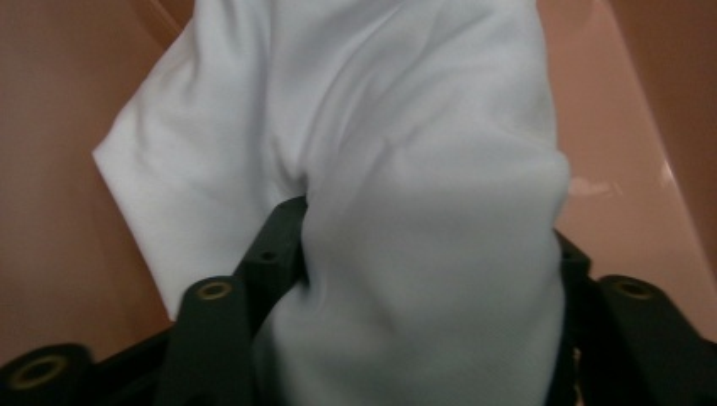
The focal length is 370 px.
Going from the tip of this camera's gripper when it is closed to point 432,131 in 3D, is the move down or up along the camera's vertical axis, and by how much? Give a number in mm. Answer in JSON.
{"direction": "up", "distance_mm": 22}

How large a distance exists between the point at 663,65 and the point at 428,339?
5.00 inches

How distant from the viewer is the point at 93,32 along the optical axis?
10.8cm

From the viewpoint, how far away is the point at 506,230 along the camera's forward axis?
0.07m

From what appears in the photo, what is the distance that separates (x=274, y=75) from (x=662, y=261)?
0.440 feet

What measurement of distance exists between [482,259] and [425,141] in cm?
2.6

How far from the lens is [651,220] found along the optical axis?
123 millimetres

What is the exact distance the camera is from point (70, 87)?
102mm

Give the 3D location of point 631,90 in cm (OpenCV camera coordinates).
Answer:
(9.9, -4.1, 13.2)

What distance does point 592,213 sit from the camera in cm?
12.7

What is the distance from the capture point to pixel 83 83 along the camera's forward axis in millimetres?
105

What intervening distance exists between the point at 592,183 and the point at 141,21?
0.17 m

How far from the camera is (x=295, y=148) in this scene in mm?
88

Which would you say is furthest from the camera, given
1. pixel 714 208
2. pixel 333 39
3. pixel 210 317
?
pixel 714 208

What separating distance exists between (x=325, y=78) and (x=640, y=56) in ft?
0.39

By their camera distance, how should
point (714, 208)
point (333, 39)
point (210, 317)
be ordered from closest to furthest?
point (210, 317) → point (333, 39) → point (714, 208)

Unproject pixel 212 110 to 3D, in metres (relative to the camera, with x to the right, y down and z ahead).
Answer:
(-0.036, -0.023, 0.090)

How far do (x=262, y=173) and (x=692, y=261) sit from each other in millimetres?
138

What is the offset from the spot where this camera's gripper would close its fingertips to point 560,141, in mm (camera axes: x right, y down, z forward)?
(64, -30, 20)

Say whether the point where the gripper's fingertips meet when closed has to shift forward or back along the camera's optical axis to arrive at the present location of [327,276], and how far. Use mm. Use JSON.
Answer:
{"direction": "back", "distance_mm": 38}

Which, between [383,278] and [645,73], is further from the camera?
[645,73]

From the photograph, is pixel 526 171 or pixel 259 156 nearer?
pixel 526 171

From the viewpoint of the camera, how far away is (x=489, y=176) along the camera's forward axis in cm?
7.1

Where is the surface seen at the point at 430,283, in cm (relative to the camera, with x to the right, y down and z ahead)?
(1.3, 1.5, 6.9)

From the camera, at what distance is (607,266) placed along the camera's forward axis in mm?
122

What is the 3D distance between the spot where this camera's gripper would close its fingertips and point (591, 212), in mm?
72
